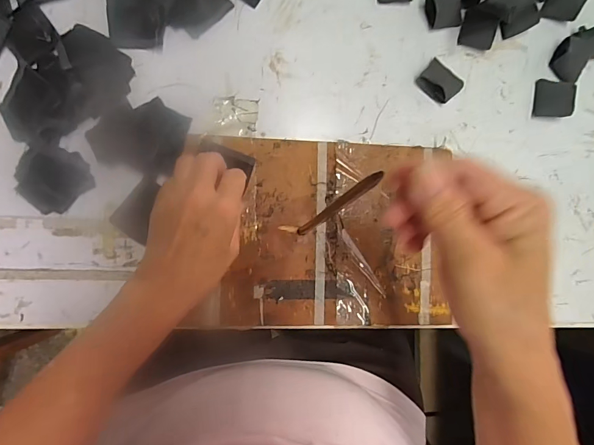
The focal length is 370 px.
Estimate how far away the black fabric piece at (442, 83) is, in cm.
38.4
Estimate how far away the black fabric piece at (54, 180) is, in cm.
33.4
